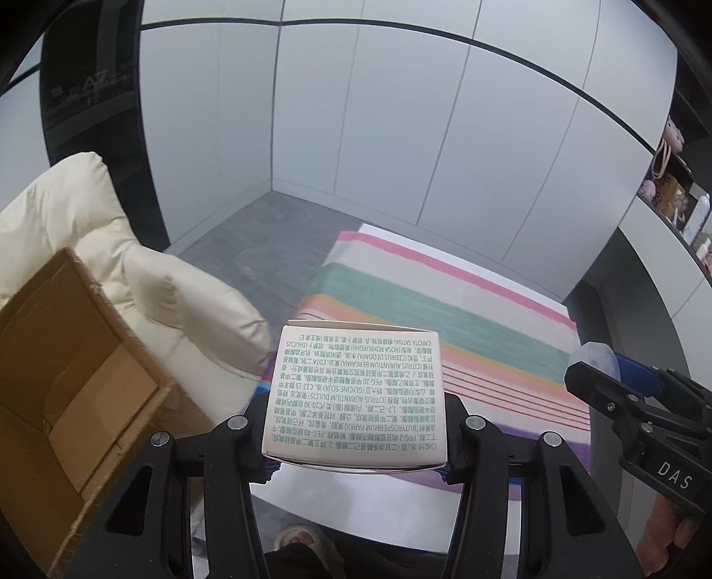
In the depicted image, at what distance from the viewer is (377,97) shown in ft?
3.099

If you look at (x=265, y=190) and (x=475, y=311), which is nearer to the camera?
(x=475, y=311)

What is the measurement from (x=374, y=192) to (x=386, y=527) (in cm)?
132.8

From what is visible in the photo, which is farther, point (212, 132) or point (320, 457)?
point (212, 132)

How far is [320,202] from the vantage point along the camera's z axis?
1.469 meters

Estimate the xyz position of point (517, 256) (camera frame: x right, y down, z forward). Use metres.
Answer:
(0.805, -0.221, 1.161)

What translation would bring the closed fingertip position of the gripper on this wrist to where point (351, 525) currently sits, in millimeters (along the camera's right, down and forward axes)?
(-3, 215, 99)

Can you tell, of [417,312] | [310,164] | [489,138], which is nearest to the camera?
[417,312]

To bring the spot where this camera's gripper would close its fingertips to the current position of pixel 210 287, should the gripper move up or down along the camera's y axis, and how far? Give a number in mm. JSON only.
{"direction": "up", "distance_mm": 54}

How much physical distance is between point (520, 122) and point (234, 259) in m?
1.340

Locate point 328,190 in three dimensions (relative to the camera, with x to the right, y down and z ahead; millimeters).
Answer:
(-141, -598, 1394)

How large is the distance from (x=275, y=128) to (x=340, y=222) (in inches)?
26.06

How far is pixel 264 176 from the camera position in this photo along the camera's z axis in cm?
141.4

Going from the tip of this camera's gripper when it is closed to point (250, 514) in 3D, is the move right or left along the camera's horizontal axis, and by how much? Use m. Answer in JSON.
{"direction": "left", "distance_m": 0.024}

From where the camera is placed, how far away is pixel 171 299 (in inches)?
13.56

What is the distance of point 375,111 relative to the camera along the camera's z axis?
39.20 inches

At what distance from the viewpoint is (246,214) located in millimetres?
1335

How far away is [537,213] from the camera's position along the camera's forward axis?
973mm

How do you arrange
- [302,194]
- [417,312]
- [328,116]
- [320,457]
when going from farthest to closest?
[302,194] → [328,116] → [417,312] → [320,457]

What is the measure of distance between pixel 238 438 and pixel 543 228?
1.348 m

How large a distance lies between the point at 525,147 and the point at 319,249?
1.020 meters

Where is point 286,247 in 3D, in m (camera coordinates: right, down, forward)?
(-0.306, -0.243, 1.202)

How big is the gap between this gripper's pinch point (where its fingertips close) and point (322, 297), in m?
0.312

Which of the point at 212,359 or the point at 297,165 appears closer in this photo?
the point at 212,359

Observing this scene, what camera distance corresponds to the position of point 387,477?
27.2 cm

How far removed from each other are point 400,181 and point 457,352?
1021 mm

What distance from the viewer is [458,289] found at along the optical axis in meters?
0.500
